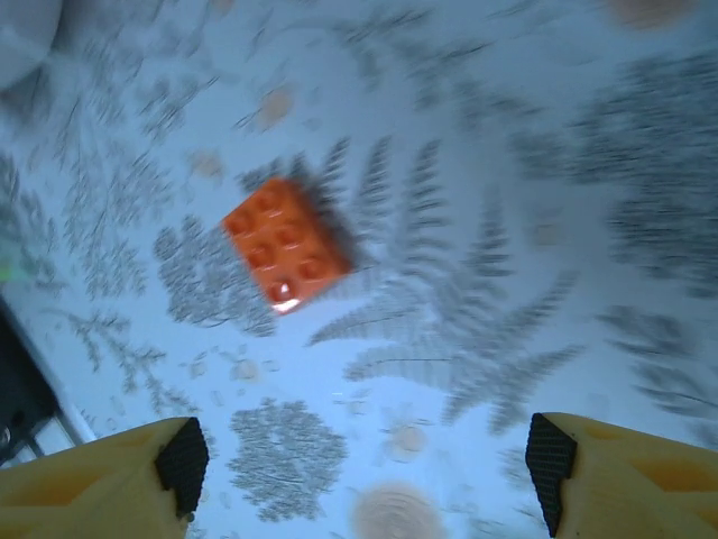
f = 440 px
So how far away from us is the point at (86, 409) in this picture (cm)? 23.7 centimetres
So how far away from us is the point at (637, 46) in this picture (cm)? 15.1 centimetres
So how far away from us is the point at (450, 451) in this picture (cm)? 18.0 centimetres
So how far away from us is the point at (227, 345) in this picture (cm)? 20.8 centimetres
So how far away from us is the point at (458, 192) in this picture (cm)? 17.2 centimetres
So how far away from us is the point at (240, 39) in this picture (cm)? 19.6 centimetres
